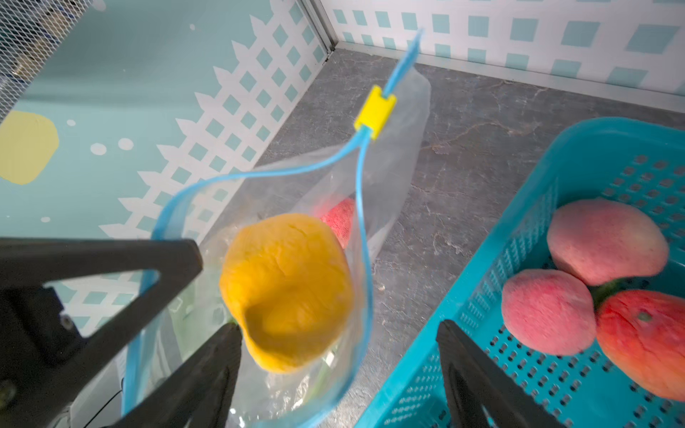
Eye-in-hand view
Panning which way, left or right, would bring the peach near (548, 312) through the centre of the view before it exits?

Right.

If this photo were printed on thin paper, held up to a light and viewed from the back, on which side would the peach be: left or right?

Left.

